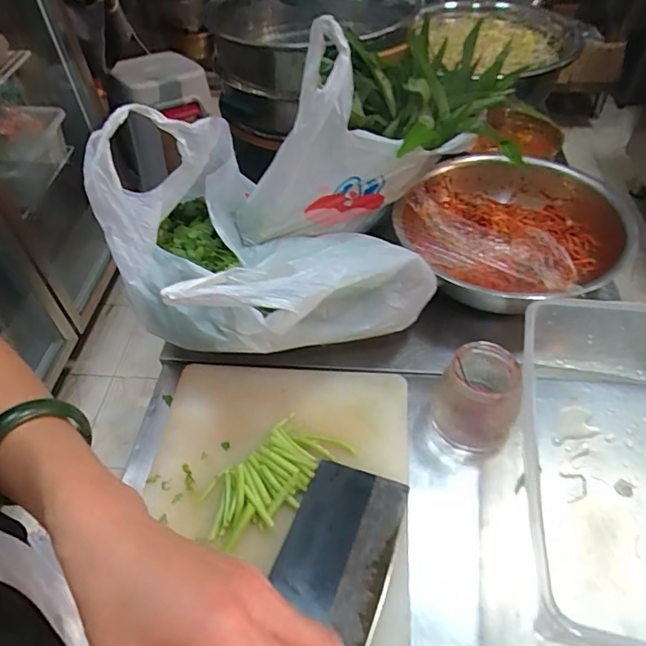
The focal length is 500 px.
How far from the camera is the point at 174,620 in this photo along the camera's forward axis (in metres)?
0.200

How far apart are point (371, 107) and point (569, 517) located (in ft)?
1.699

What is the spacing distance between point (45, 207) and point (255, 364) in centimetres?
122.8

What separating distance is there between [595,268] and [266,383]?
18.23 inches

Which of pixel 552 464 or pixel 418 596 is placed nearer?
pixel 418 596

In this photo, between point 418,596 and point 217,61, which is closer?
point 418,596

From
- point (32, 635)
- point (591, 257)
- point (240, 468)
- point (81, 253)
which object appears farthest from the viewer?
point (81, 253)

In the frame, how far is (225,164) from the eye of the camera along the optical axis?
59.9 centimetres

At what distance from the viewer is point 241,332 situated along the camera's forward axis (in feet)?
1.770

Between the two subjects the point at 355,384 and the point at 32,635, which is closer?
the point at 32,635

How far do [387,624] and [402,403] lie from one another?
0.228m

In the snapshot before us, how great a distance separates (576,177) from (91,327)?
1533 millimetres

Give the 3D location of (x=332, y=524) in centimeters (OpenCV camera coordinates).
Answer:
(0.9, 19.2, 48.0)

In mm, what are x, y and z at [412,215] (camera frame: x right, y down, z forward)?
(121, -146, 683)

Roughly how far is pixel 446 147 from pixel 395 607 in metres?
0.536

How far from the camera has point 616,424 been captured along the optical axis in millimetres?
550

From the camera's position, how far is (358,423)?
560mm

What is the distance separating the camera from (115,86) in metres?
1.548

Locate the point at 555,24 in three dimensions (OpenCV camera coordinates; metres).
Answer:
(0.505, -0.650, 1.094)

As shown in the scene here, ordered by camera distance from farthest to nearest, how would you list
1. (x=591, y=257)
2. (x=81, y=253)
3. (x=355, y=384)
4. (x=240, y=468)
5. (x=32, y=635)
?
(x=81, y=253)
(x=591, y=257)
(x=355, y=384)
(x=240, y=468)
(x=32, y=635)

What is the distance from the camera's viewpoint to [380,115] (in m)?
0.635

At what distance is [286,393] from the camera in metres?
0.583

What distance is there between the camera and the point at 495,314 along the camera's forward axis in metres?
0.659
